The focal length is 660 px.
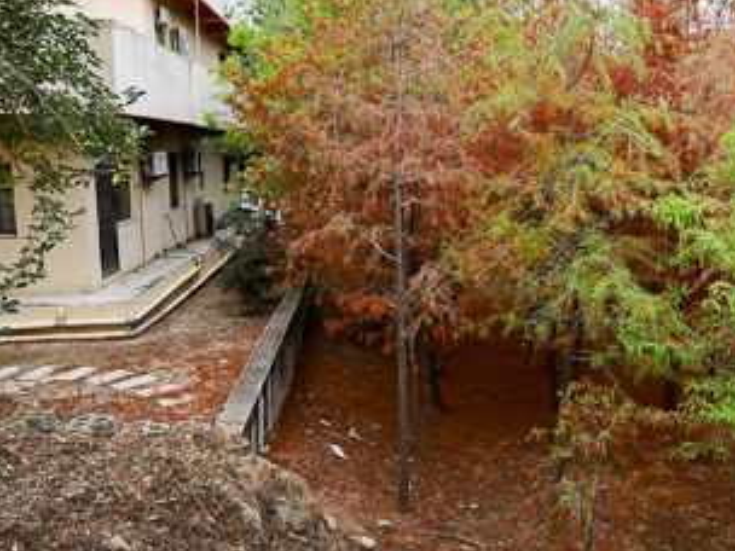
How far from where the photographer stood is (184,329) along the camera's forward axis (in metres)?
10.9

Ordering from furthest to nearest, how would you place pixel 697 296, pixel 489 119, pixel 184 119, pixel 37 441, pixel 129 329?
pixel 184 119 > pixel 129 329 > pixel 697 296 > pixel 489 119 > pixel 37 441

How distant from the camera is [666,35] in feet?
23.6

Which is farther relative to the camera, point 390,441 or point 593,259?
point 390,441

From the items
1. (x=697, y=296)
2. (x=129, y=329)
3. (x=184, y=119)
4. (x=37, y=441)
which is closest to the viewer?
(x=37, y=441)

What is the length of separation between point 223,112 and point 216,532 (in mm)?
14164

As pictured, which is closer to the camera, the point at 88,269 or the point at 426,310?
the point at 426,310

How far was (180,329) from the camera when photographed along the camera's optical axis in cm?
1094

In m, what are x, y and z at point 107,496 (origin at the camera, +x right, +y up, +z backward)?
(-1.55, -1.33, -4.38)

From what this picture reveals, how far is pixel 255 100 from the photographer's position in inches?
348

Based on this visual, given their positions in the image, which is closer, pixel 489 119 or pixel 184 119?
pixel 489 119

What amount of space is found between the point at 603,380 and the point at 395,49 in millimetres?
7002

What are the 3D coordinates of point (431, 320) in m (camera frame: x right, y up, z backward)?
(0.78, -0.51, -7.78)

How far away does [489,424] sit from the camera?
33.0 ft

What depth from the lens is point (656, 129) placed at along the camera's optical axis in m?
6.74

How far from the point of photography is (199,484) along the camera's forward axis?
4877 millimetres

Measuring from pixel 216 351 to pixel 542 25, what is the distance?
242 inches

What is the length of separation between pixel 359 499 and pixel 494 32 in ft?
16.9

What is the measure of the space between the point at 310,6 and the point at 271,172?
2.48 m

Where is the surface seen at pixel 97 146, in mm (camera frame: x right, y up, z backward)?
(-1985, 988, -5218)

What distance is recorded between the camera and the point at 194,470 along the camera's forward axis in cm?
505

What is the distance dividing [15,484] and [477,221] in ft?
14.1

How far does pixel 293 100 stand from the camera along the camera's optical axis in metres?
8.33
